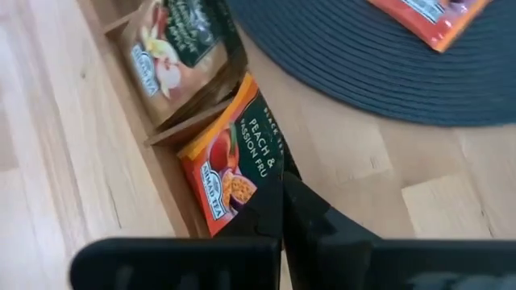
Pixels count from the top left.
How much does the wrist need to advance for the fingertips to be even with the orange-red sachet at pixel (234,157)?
Approx. 2.7 cm
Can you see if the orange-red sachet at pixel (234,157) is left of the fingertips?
Yes
